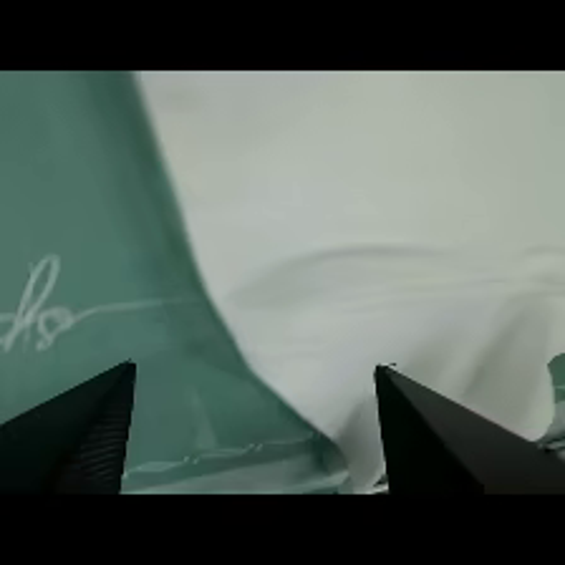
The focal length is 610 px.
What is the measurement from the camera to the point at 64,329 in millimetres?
226

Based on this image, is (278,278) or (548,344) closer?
(278,278)

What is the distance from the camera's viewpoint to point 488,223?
0.891ft

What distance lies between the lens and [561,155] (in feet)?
0.852

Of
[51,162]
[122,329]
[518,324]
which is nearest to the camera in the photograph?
[51,162]

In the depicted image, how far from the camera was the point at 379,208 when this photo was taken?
0.241 meters

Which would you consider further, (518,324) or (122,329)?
(518,324)

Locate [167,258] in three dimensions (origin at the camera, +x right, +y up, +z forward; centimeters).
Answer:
(-3.5, 1.2, 22.2)

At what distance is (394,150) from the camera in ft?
0.739

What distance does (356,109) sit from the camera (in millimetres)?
208

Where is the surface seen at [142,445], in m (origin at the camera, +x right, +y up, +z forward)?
(-0.058, -0.073, 0.290)

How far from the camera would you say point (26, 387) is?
0.784 ft

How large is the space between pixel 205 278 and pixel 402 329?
11.6 cm

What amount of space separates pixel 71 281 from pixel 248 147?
0.077 m

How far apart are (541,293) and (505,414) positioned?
116 millimetres

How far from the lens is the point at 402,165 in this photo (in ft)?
0.758

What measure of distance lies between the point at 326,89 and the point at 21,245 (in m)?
0.112

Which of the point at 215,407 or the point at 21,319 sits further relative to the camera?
the point at 215,407

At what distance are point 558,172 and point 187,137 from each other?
171mm

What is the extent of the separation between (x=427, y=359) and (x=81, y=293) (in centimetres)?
19.3

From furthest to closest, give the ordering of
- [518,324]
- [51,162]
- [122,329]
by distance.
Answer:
[518,324]
[122,329]
[51,162]

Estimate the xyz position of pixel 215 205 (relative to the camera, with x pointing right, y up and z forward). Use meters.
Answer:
(-0.017, 0.030, 0.212)

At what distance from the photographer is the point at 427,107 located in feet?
0.715
